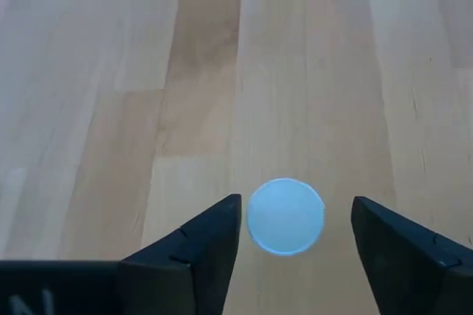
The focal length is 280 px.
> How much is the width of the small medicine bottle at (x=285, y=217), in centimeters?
2.6 cm
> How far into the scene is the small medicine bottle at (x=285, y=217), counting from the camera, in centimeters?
9.3 cm
